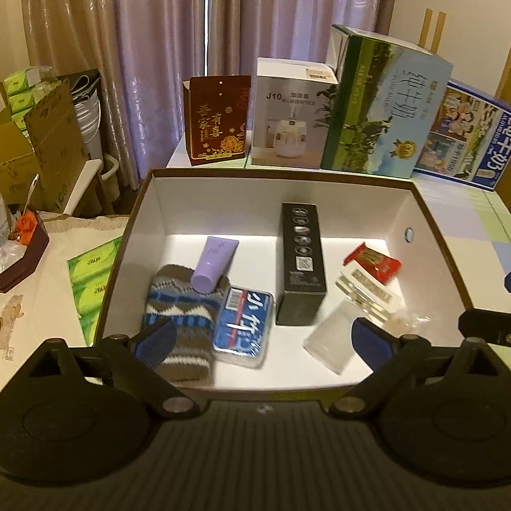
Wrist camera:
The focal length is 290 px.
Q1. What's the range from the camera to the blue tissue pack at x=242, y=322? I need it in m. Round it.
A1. 0.31 m.

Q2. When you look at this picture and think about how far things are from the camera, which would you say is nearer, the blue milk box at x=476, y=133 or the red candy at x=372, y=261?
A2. The red candy.

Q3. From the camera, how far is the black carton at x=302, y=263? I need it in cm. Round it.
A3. 30 cm.

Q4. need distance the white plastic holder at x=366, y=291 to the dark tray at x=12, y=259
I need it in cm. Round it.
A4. 88 cm.

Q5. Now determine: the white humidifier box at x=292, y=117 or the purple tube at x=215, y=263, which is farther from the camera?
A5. The white humidifier box.

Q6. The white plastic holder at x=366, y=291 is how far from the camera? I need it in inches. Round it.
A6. 14 in.

